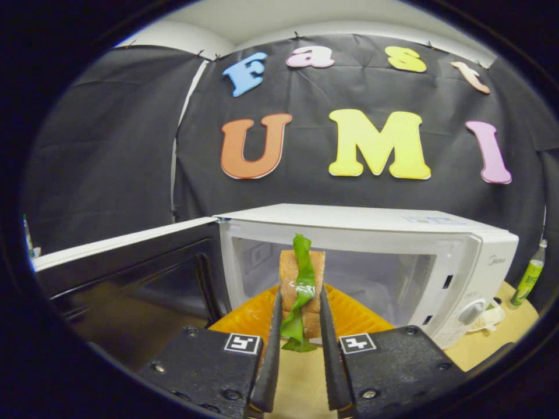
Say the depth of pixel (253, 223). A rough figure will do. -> About 0.24 metres
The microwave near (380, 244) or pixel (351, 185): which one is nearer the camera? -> The microwave near (380, 244)
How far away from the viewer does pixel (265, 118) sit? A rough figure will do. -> About 0.66 metres
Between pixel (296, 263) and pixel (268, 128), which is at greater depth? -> Pixel (268, 128)
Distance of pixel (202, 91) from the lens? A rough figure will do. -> About 0.73 metres
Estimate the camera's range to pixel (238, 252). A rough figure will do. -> About 0.27 metres
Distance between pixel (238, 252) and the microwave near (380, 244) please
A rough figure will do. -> About 0.20 metres
